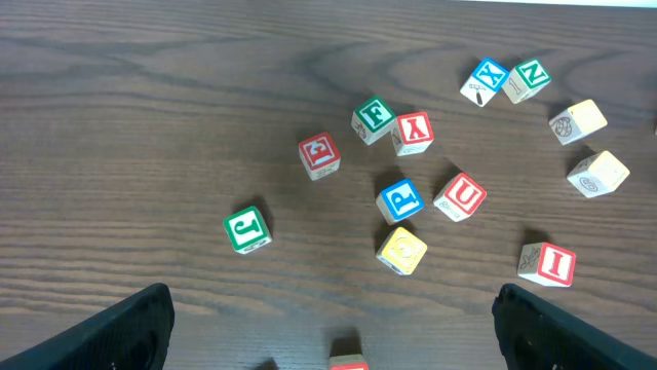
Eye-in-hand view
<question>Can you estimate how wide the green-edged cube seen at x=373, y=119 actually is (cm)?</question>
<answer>Approximately 3.9 centimeters.</answer>
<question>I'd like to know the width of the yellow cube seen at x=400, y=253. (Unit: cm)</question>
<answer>That'd be about 3.3 centimeters.</answer>
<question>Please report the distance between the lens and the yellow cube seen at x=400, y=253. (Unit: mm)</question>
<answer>283 millimeters or so.</answer>
